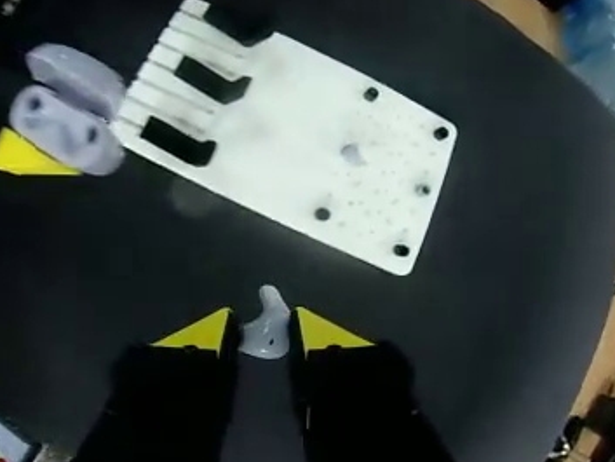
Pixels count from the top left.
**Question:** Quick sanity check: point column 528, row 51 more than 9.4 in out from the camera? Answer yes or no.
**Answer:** Yes

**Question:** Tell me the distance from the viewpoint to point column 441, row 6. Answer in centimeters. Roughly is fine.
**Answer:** 35 cm

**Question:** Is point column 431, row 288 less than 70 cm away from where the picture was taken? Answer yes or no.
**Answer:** Yes

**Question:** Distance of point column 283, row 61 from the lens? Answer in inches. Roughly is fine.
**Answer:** 12 in

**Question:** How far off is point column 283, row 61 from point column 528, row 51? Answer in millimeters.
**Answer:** 330 mm

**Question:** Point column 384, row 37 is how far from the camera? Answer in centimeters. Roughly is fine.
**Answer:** 33 cm

